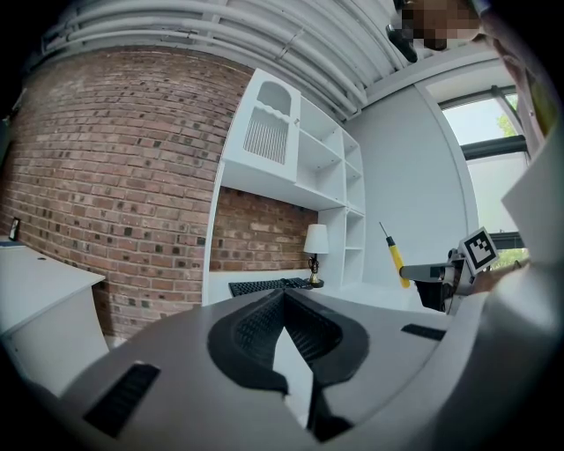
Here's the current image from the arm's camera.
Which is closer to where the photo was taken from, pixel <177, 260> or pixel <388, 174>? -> pixel <177, 260>
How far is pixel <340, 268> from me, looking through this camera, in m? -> 0.730
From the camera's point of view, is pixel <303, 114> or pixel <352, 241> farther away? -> pixel <352, 241>
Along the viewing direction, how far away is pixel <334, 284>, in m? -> 0.740
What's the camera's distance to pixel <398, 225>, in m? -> 0.868
